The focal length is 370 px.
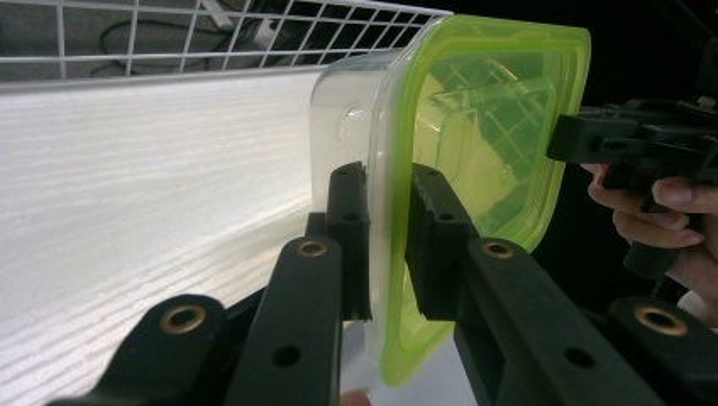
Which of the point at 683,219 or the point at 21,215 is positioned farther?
the point at 683,219

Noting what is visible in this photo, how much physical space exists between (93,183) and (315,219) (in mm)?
106

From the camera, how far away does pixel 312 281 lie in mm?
65

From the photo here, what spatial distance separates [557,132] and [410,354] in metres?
0.141

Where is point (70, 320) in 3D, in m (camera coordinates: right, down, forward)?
(-0.094, 0.038, 0.118)

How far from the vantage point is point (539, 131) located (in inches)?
7.63

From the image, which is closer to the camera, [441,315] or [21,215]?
[441,315]

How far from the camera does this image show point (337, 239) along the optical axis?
80 millimetres

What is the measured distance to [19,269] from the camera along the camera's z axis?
11.8 centimetres

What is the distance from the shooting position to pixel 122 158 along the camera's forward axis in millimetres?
152

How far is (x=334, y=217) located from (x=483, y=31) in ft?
0.270

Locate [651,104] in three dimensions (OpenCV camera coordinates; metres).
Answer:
(0.191, -0.065, 0.238)

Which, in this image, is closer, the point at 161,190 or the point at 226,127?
the point at 161,190

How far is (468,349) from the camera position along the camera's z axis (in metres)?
0.075

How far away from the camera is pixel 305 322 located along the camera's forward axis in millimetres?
56

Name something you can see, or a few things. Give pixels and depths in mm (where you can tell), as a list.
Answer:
- clear plastic tub (353, 127)
- green lid (495, 119): 180 mm

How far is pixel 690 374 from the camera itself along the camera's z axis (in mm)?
50

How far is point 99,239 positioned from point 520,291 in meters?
0.142
